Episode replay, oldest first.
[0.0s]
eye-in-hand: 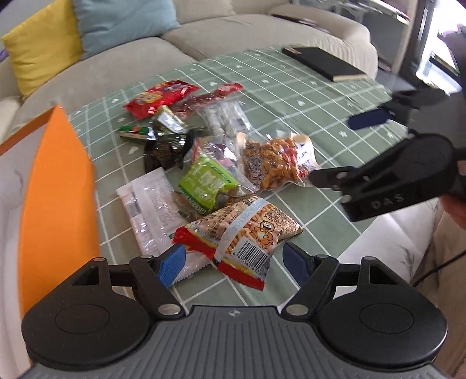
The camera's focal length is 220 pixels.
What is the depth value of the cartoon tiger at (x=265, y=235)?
Maybe 156 mm.
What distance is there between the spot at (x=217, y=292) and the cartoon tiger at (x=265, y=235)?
Just about 73 mm.
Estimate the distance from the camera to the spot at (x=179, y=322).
About 54 mm.
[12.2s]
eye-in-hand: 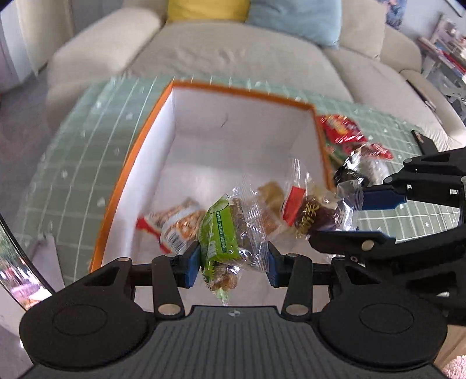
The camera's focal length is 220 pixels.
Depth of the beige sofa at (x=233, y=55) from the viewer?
About 557 mm from the camera.
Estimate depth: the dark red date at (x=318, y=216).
About 142 mm from the camera.
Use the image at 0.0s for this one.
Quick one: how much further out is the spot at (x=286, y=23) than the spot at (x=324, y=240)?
I'd say 526 mm.
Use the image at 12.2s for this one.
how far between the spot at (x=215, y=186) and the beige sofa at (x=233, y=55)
Straight line: 465 mm.
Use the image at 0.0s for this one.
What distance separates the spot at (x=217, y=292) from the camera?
Depth: 180 mm.
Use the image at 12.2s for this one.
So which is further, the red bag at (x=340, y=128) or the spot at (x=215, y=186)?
The red bag at (x=340, y=128) is the more distant one.
